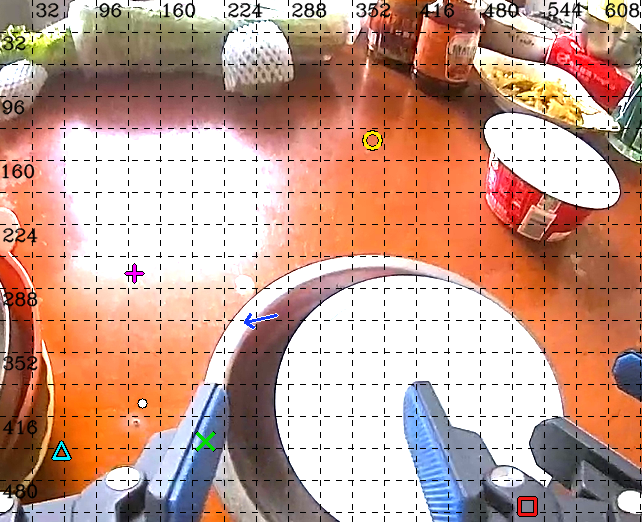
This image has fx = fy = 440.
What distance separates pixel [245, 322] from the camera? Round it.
7 inches
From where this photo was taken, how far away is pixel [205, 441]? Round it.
4 inches
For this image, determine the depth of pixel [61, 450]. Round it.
6 inches
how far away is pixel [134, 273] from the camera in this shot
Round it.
9 inches
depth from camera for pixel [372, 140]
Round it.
14 inches
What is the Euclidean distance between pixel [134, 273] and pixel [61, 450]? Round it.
4 inches
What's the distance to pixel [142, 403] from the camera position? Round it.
7 inches
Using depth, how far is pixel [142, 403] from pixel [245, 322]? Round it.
3 inches
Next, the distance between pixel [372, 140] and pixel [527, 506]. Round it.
13 inches
